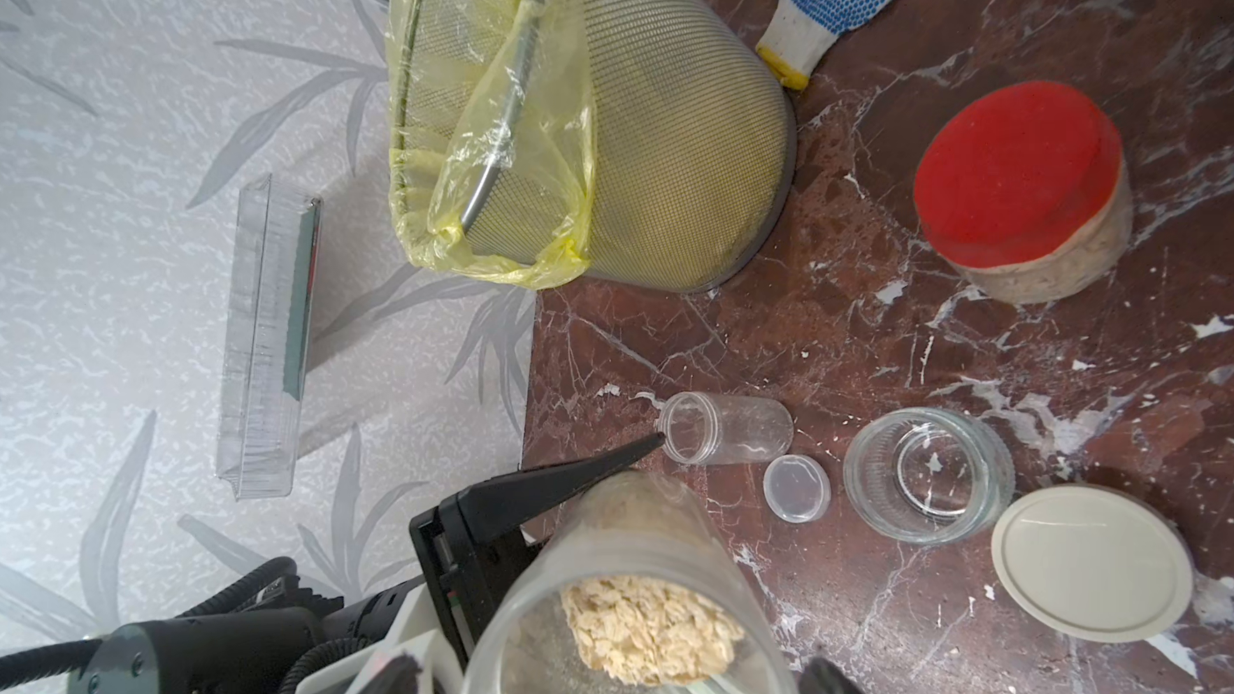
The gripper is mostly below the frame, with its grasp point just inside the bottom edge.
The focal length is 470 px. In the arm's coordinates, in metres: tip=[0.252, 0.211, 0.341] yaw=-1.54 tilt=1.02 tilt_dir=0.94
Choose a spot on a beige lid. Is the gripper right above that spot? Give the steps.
Beige lid: at (1091, 558)
Spot straight below the gripper: (1015, 531)
Offset right in the picture: about 0.032 m
Offset up in the picture: about -0.010 m
Picture right, in the arm's axes = (cos(yaw), sin(yaw)) = (cos(-1.54), sin(-1.54)) = (0.031, -1.000)
Picture up, in the arm's axes = (-sin(yaw), cos(yaw)) = (1.000, 0.031)
Move = offset right * picture right + offset up * picture up = 0.032 * (0.031, -1.000) + (-0.010) * (1.000, 0.031) = (-0.009, -0.032) m
Target = tip + move = (0.252, 0.211) + (-0.009, -0.032) = (0.243, 0.179) m
Distance to move = sqrt((-0.009)^2 + (-0.032)^2) = 0.033 m
Lined up (within 0.02 m)? 0.033 >= 0.02, so no
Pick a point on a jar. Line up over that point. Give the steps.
Jar: at (1021, 191)
Spot straight below the gripper: (1015, 531)
Offset right in the picture: about 0.033 m
Offset up in the picture: about 0.149 m
Picture right, in the arm's axes = (cos(yaw), sin(yaw)) = (cos(-1.54), sin(-1.54)) = (0.031, -1.000)
Picture up, in the arm's axes = (-sin(yaw), cos(yaw)) = (1.000, 0.031)
Move = offset right * picture right + offset up * picture up = 0.033 * (0.031, -1.000) + 0.149 * (1.000, 0.031) = (0.150, -0.028) m
Target = tip + move = (0.252, 0.211) + (0.150, -0.028) = (0.402, 0.183) m
Distance to move = sqrt(0.150^2 + (-0.028)^2) = 0.153 m
Lined up before the move (within 0.02 m)? 0.153 >= 0.02, so no
